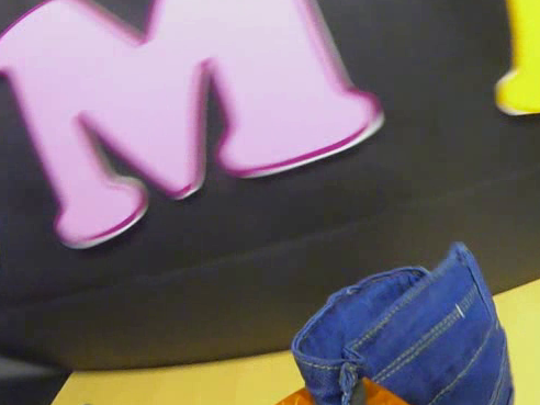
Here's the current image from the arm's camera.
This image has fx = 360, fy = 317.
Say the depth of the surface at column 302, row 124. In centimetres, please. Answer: 34.8 cm
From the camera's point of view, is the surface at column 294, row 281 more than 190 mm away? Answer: Yes
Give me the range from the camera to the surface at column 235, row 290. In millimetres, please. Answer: 457 mm
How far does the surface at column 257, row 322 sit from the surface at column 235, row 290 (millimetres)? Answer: 70 mm
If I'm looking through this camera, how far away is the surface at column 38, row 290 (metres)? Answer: 0.479 m
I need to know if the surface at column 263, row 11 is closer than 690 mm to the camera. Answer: Yes
